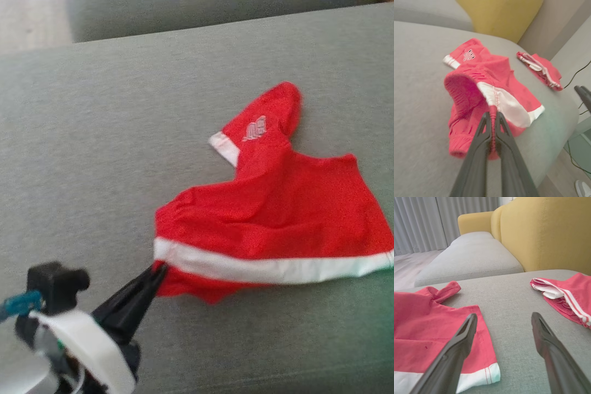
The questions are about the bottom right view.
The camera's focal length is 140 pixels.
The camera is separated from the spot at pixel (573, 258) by 592 millimeters.
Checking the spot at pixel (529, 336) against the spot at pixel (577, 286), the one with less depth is the spot at pixel (529, 336).
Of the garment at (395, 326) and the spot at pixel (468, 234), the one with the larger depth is the spot at pixel (468, 234).
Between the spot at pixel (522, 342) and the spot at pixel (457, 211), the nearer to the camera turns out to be the spot at pixel (522, 342).
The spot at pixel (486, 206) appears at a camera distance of 3462 millimeters.
